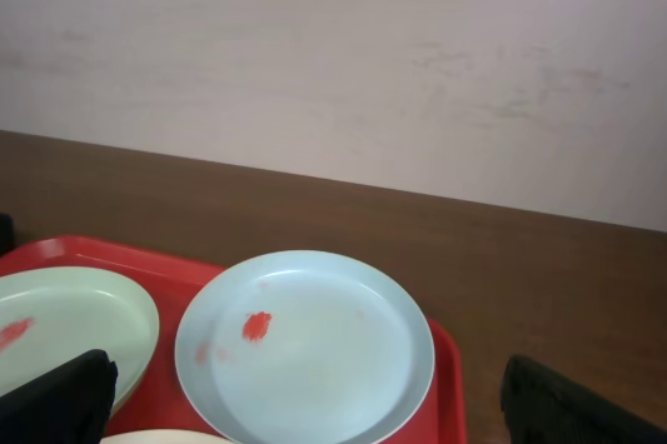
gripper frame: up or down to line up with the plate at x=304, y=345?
down
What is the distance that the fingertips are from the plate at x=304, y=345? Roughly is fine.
9 inches
